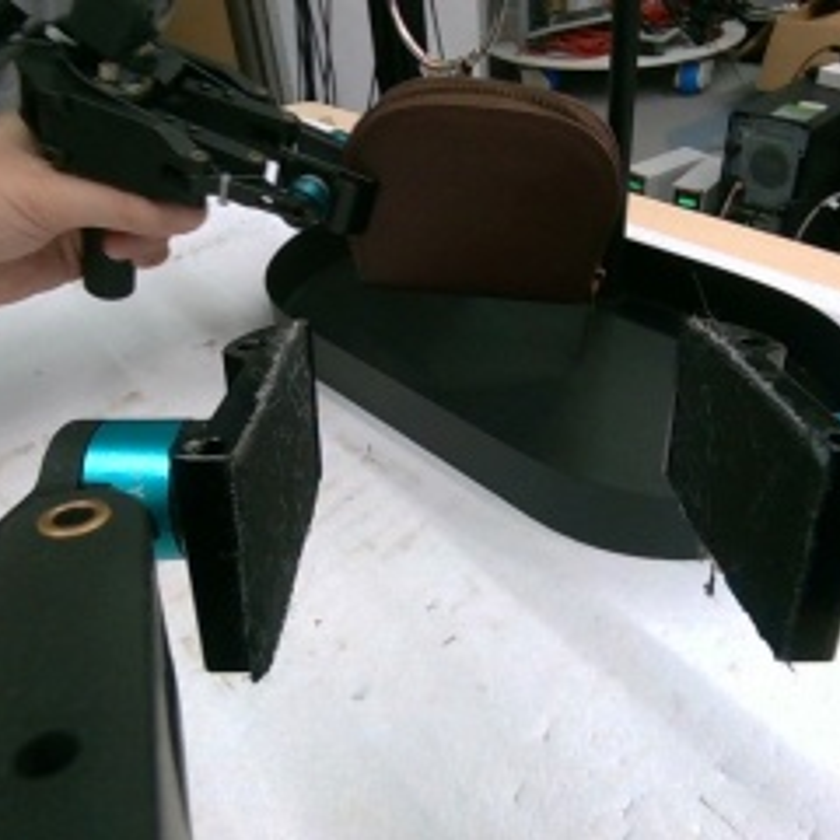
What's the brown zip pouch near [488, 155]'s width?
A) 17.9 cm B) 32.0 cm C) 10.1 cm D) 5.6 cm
C) 10.1 cm
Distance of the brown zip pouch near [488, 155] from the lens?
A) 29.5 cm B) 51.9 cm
A) 29.5 cm
